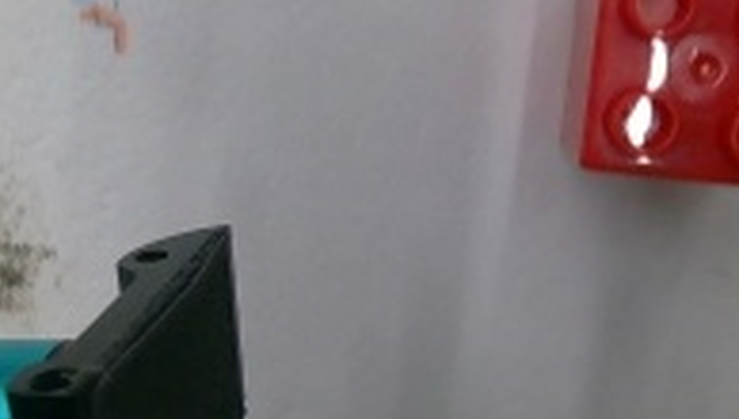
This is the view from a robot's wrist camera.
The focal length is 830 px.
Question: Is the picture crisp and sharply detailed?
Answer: No, the picture looks soft and somewhat blurry.

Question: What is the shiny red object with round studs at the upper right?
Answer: A toy building brick

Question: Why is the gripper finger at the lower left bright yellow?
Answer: It isn't yellow; it's black.

Question: Quick one: depth of the small red four-stud brick at <702, 70>? (Unit: cm)
Answer: 11.0

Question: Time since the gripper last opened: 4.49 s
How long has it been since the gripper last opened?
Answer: It has been 4.49 s since the gripper last opened.

Question: How far away does the surface at <329, 394> sit from the point where this was shot? (Unit: cm)
Answer: 17.1

